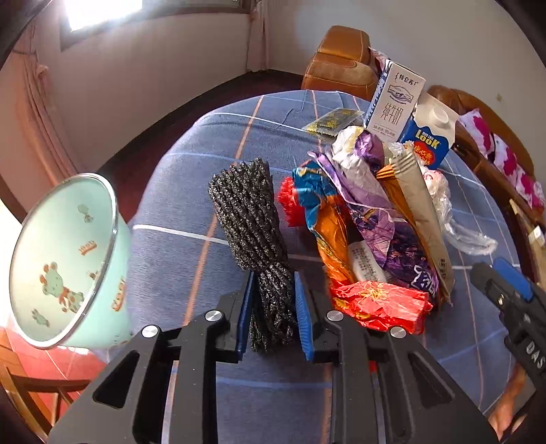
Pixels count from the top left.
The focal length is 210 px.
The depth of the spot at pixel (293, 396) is 9.2 cm.
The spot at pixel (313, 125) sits 26.5 cm from the camera.
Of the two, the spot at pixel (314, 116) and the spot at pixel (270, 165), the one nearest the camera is the spot at pixel (270, 165).
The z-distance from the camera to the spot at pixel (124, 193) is 93.6 cm.
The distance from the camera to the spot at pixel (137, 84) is 84.6 cm.
